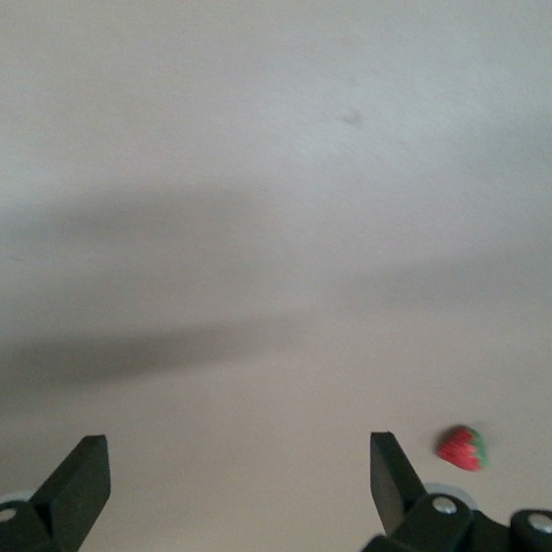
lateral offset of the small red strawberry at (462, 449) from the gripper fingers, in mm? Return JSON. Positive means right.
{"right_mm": 168}
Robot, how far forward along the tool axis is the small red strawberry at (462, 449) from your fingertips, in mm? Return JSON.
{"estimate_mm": 181}
